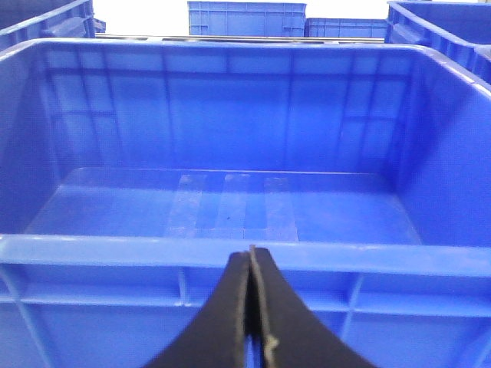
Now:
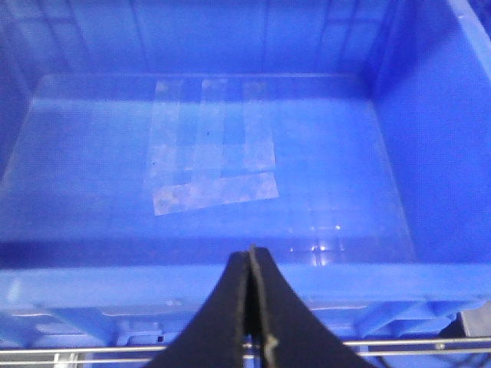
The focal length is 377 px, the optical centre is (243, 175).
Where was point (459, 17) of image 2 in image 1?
[473, 84]
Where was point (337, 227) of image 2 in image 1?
hidden
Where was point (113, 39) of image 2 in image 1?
[147, 133]
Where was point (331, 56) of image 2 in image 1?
[350, 153]
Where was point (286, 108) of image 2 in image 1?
[309, 198]
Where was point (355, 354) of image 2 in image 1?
on the gripper
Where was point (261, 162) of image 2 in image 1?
hidden
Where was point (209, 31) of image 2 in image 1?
[235, 127]
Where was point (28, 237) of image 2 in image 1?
hidden
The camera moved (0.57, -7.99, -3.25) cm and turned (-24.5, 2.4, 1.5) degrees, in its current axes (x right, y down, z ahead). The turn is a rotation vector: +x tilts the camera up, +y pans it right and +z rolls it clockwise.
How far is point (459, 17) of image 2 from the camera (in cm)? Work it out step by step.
Same point in image 1: (473, 84)
Lens distortion: small
Corrected for the turn = (473, 84) rotated by (24.5, -2.4, -1.5) degrees = (497, -122)
Parallax in y = -122 − 17 = -139 px
Pixels from centre = -122 − 175 = -297 px
Depth = (focal length × move down − pixels from centre × move ahead) ÷ parallax = (377 × (-7.99) − (-297) × (-3.25)) ÷ (-139) = (-3012.23 − 965.25) ÷ (-139) = -3977.48 ÷ (-139) = 28.6 cm
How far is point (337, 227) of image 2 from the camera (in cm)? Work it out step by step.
Same point in image 1: hidden, so can't triangulate
Depth ≈ 36.5 cm
